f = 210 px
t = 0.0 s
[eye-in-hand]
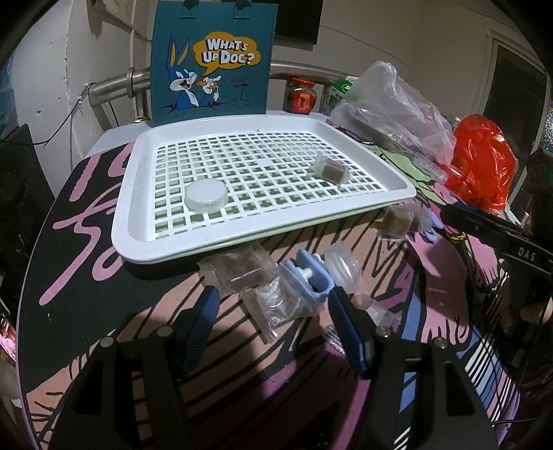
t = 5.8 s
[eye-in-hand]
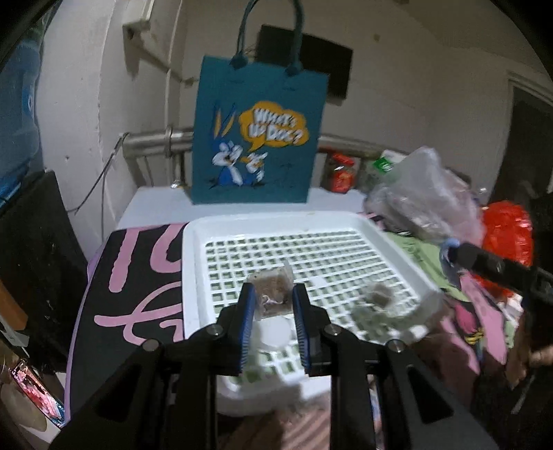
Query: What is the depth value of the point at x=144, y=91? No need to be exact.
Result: Around 17 inches.
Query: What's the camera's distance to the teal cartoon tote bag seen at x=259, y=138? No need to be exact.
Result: Around 16 inches.
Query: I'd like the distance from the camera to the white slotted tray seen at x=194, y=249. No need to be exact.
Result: Around 10 inches.
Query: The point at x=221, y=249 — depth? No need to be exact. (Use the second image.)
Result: Around 11 inches.
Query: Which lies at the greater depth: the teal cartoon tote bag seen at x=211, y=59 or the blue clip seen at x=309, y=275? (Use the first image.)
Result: The teal cartoon tote bag.
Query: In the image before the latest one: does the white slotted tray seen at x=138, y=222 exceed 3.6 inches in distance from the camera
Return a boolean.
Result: True
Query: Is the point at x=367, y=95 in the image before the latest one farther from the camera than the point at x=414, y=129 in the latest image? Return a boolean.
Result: False
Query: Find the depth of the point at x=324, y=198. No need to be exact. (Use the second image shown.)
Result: Around 21 inches.
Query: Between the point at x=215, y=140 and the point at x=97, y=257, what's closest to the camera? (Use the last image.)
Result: The point at x=97, y=257.
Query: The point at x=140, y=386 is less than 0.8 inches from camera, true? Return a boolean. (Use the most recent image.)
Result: False
